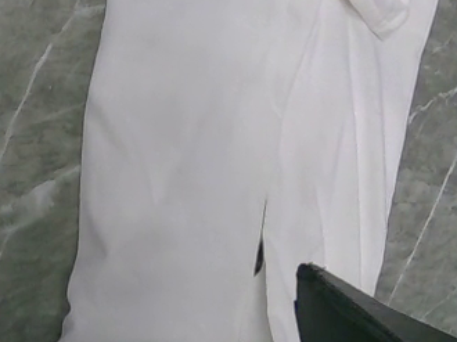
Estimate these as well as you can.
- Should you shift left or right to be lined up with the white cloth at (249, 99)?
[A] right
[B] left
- [A]
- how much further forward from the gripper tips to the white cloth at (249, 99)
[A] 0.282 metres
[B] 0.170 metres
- [B]
